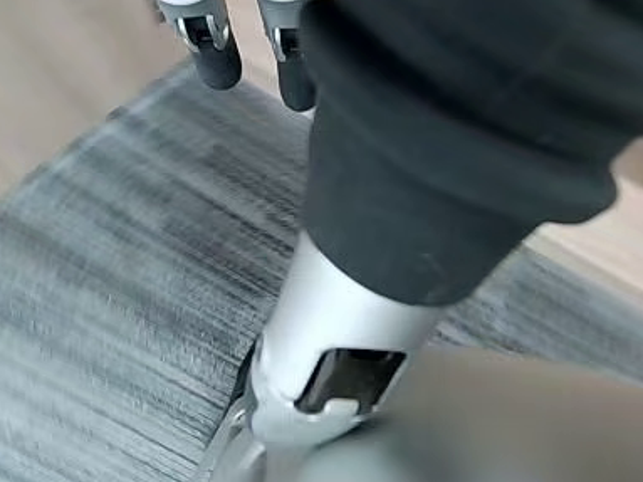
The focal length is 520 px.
Input: what is distance of the spot at pixel x=150, y=99 to the camera
(in m) Just the number.
Output: 0.63
Input: what is distance of the spot at pixel x=447, y=427 to the camera
(in m) Just the number.
Output: 0.13
Input: what is distance of the spot at pixel x=360, y=388 to the camera
(in m) Just the number.
Output: 0.11
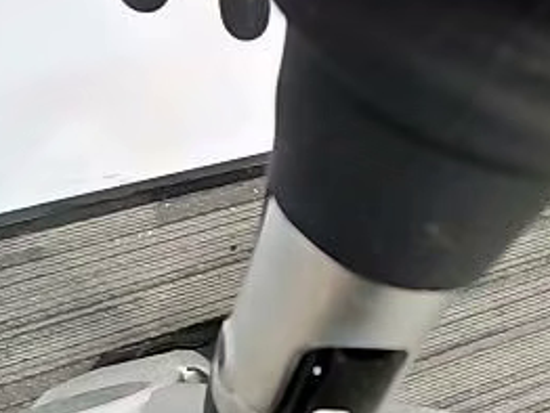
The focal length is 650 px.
Input: what is distance of the spot at pixel x=517, y=116 to the camera
(in m) Just the number.
Output: 0.06
Input: what is distance of the spot at pixel x=427, y=244 to the camera
(in m) Just the number.
Output: 0.07
Input: what is distance of the spot at pixel x=446, y=156 to the camera
(in m) Just the number.
Output: 0.06
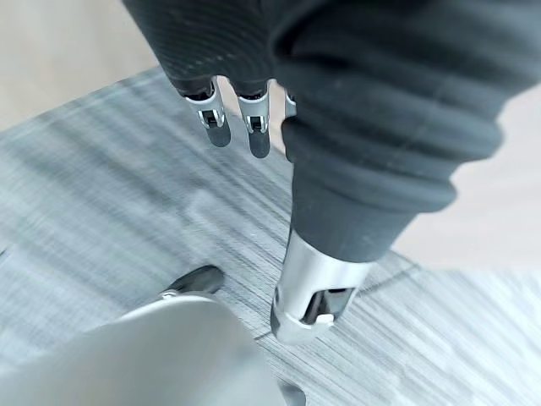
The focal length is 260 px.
Input: what is distance of the spot at pixel x=107, y=53 to the camera
(in m) Just the number.
Output: 0.49
Input: what is distance of the spot at pixel x=216, y=92 to the camera
(in m) Just the number.
Output: 0.15
Input: what is distance of the spot at pixel x=363, y=189 to the camera
(in m) Just the number.
Output: 0.06
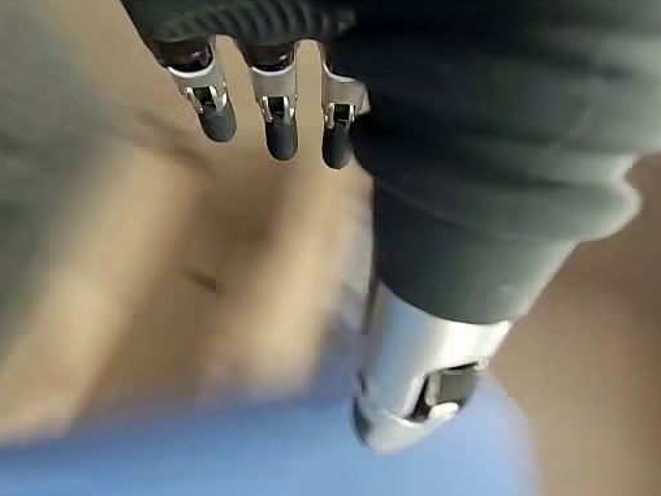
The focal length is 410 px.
Input: what is distance of the spot at pixel x=458, y=402 to the camera
(in m) Just the number.
Output: 0.10
Input: what is distance of the spot at pixel x=346, y=379 to the camera
(in m) Just the number.
Output: 0.15
Input: what is distance of the spot at pixel x=357, y=20 to the camera
(in m) Just the number.
Output: 0.06
